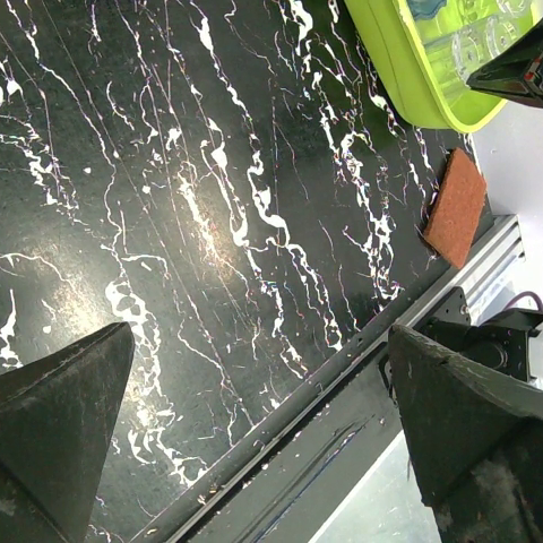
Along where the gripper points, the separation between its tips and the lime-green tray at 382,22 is 42.2 cm.
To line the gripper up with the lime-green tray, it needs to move 12.6 cm right.
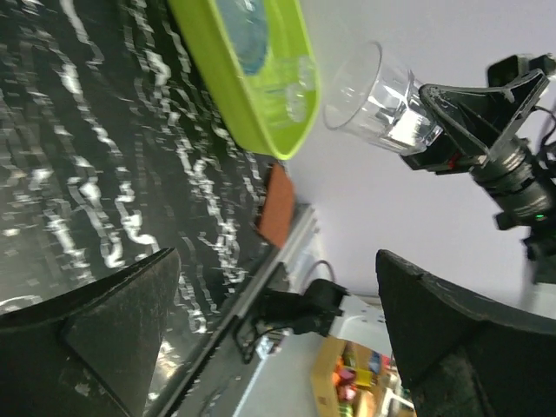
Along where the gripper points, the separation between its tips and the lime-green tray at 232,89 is 35.3 cm.
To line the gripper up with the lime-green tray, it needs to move 6.6 cm left.
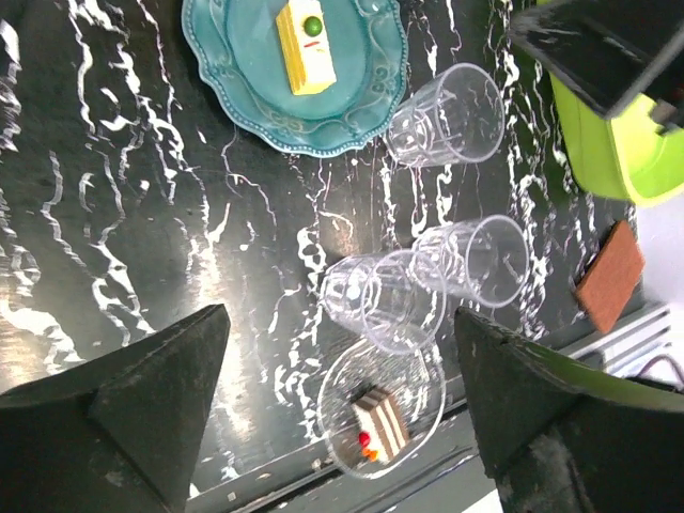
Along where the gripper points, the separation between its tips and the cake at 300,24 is 26.9 cm.
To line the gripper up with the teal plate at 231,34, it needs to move 9.1 cm left.
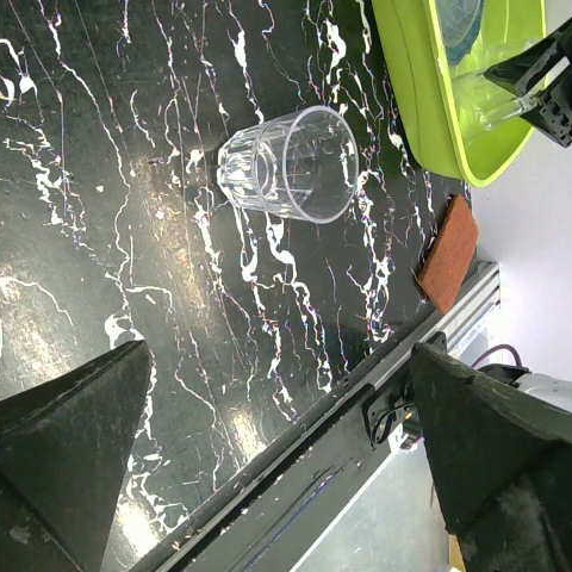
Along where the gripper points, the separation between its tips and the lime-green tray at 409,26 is 41.0 cm.
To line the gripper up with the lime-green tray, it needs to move 12.4 cm right.
